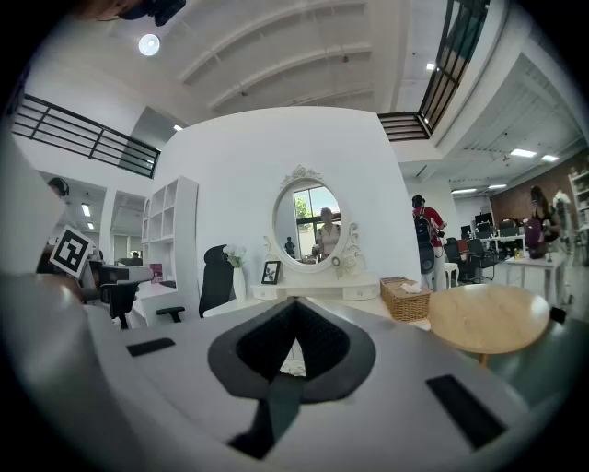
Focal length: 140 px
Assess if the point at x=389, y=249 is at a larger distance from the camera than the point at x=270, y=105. No
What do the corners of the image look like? Dark, nearly black
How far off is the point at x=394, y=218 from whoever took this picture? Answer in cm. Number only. 74
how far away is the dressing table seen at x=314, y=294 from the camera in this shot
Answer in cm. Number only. 75
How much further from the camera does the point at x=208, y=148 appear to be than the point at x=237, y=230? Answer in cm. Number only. 31
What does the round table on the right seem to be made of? Its top seems to be made of light-coloured wood.
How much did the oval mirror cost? The photo can't show that.
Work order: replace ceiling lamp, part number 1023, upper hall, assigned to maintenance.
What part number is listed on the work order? 1023
